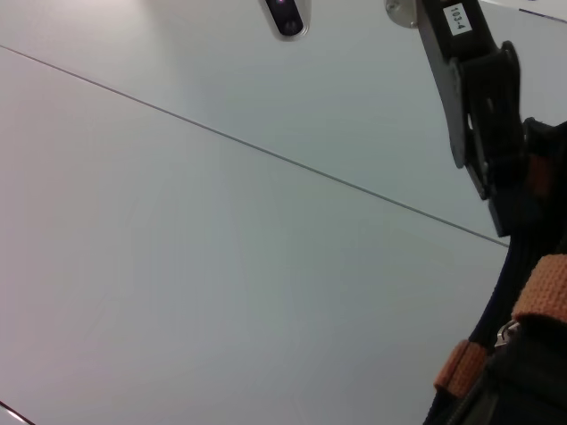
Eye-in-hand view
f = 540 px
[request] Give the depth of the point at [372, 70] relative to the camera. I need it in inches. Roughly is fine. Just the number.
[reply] 27
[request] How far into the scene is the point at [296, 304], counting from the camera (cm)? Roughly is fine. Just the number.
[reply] 53
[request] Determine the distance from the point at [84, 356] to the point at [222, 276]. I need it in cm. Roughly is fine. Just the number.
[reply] 15
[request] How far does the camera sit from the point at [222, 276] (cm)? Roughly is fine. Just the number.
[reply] 55
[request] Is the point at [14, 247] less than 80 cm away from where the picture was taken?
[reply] yes
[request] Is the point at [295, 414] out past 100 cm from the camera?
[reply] no
